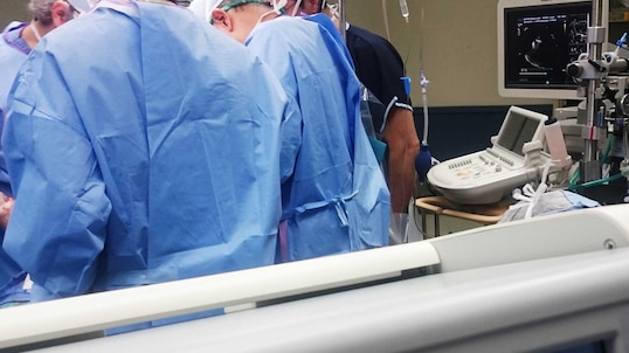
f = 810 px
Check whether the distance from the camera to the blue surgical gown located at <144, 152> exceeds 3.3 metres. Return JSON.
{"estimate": false}

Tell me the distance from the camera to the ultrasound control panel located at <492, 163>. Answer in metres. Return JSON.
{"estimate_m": 2.92}

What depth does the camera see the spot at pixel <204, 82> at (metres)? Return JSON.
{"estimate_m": 1.75}

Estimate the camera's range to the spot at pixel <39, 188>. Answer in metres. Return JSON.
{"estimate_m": 1.61}

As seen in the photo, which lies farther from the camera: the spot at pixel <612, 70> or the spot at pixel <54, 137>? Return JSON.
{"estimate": "spot at pixel <612, 70>"}

